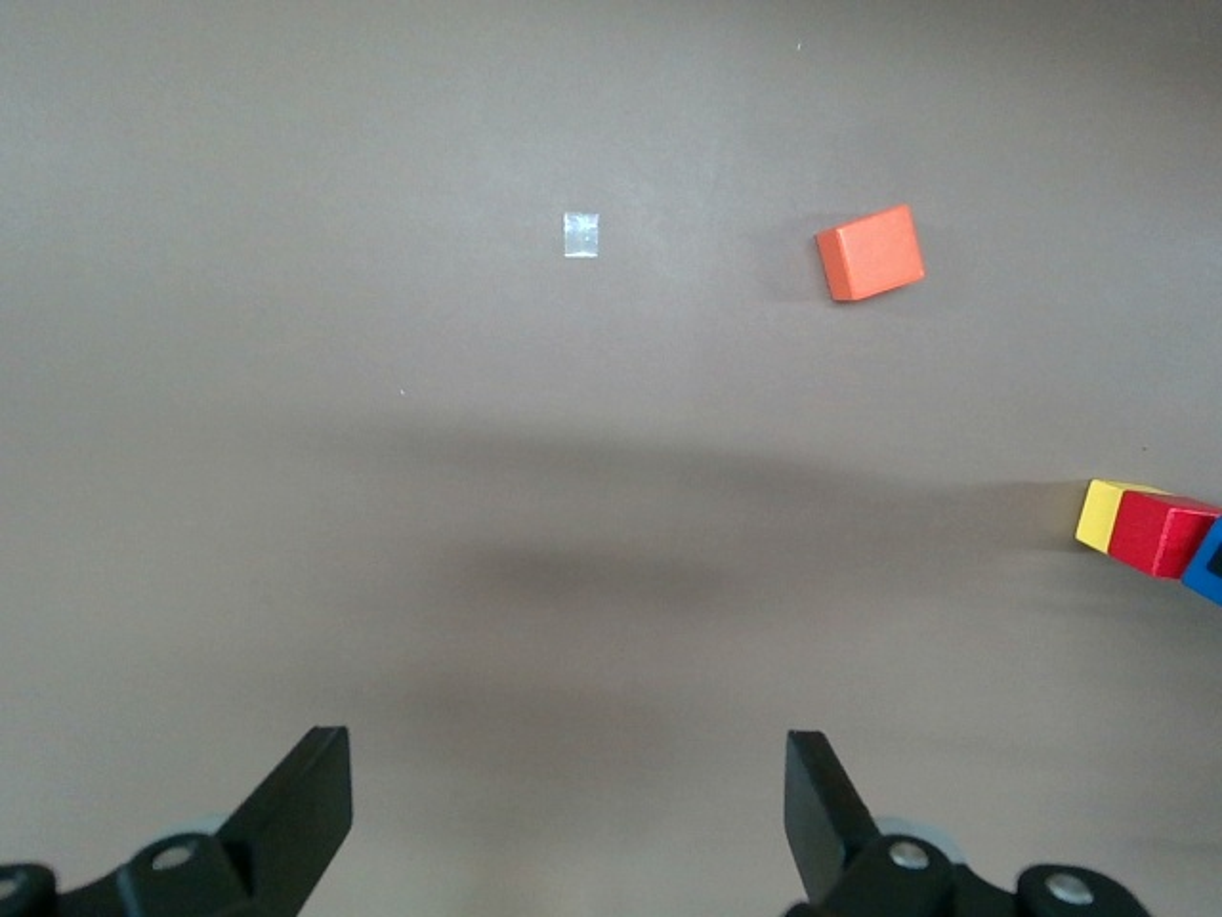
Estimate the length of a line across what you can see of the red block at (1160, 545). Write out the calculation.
Actual size ≈ 5.6 cm
Edge pixels: (1153, 576), (1174, 494)
Apparent size = sqrt((1174 - 1153)^2 + (576 - 494)^2) = 85 px
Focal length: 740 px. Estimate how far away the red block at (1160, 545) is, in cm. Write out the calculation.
Distance from the camera = focal length * actual size / apparent size = 740 * 5.6 / 85 = 48.8 cm
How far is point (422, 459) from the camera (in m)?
0.55
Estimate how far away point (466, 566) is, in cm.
56.9
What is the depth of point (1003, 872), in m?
0.64
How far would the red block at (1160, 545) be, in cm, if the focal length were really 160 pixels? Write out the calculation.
Distance from the camera = focal length * actual size / apparent size = 160 * 5.6 / 85 = 10.5 cm
